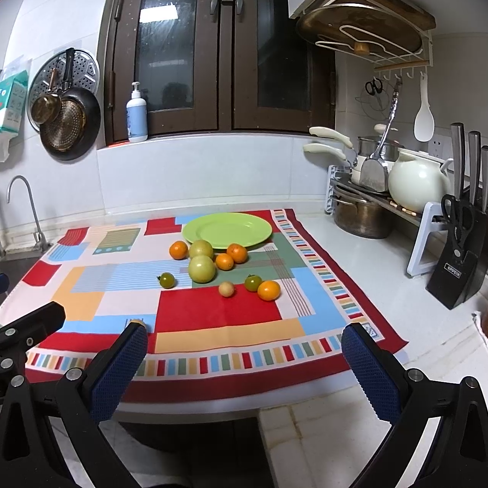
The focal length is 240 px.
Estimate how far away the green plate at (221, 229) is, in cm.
59.9
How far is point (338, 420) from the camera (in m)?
0.19
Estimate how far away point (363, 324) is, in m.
0.32
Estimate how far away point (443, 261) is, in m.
0.34
